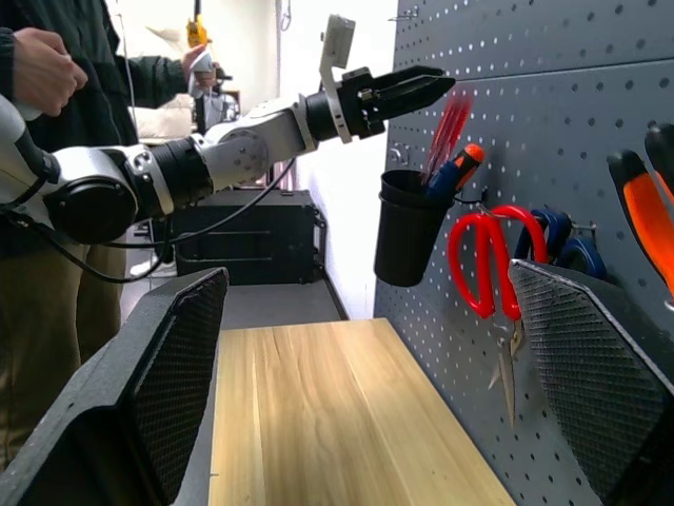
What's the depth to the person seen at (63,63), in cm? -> 50
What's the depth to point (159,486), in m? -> 0.06
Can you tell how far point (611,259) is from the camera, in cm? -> 28
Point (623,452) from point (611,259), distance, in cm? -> 26
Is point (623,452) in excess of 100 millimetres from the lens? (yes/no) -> no
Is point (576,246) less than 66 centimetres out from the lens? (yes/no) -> yes
